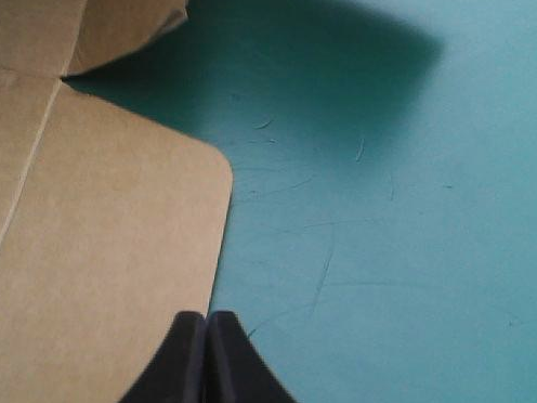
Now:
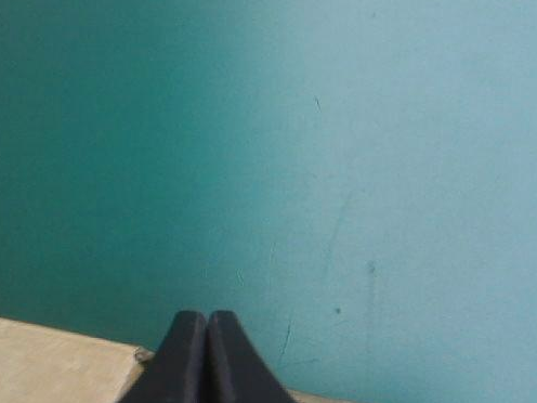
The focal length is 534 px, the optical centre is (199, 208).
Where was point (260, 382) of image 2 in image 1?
on the gripper
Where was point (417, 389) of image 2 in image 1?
out of view
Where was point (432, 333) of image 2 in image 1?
out of view
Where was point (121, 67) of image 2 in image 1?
out of view
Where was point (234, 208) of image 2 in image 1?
out of view
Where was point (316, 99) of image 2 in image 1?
out of view
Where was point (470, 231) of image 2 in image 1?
out of view
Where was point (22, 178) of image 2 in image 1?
out of view
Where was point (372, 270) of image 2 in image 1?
out of view
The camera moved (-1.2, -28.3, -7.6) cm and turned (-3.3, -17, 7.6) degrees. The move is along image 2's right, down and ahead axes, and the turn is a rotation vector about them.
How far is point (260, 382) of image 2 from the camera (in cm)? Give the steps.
In image 1: it moves with the camera, so can't triangulate
Depth by eye ≈ 8.8 cm
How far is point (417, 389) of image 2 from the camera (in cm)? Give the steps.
In image 1: out of view, so can't triangulate
Depth by eye ≈ 33.8 cm
